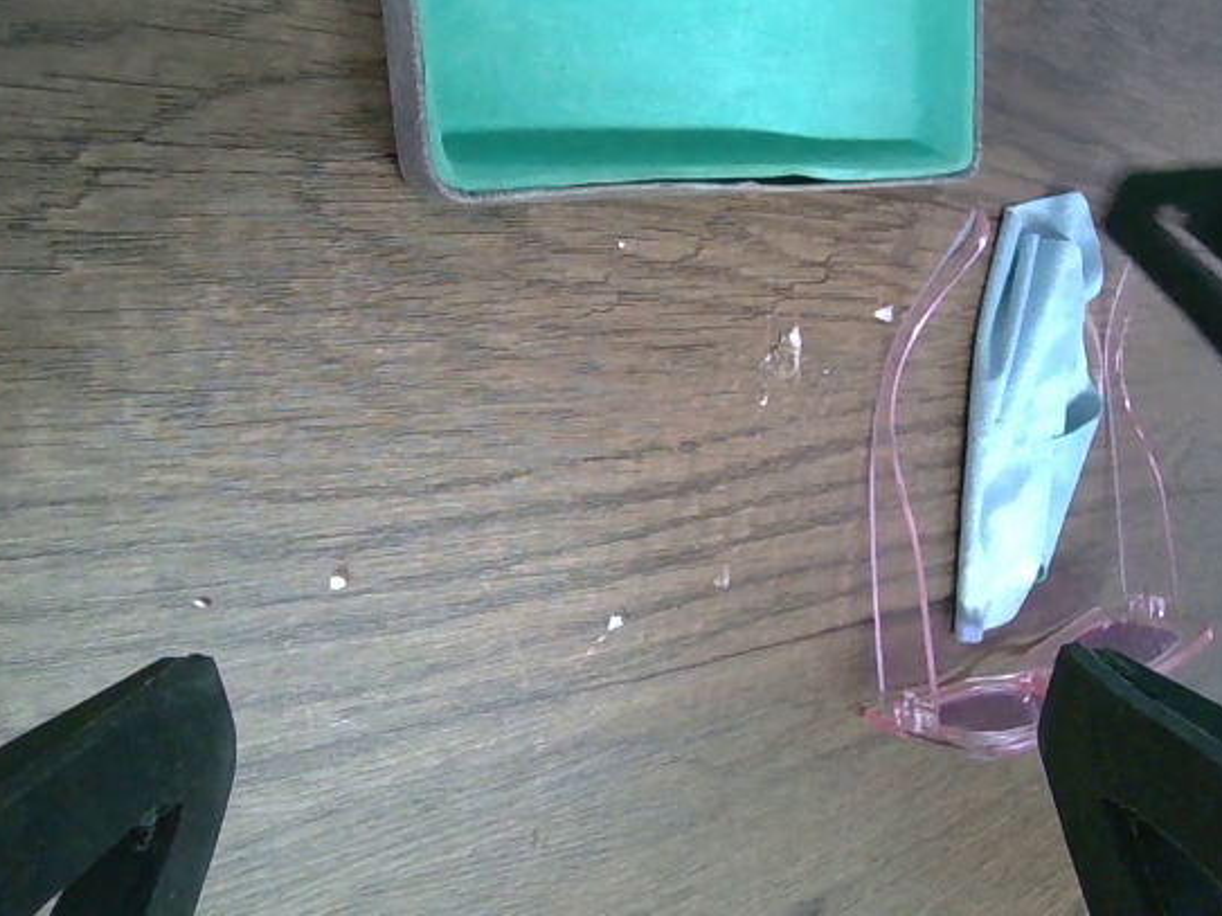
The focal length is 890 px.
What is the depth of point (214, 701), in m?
0.093
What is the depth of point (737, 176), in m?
0.192
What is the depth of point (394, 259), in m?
0.168
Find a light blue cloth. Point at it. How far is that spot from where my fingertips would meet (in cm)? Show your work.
Where the fingertips would meet: pixel (638, 705), depth ≈ 9.5 cm
Light blue cloth: pixel (1036, 403), depth ≈ 29.5 cm
Forward = object depth − fingertip depth = 29.5 − 9.5 = 20.0 cm
Right of the fingertips ≈ 13.5 cm
Down from the fingertips ≈ -2.8 cm
Distance = √(forward² + right² + down²) = √(20.0² + 13.5² + (-2.8)²) = 24.3 cm
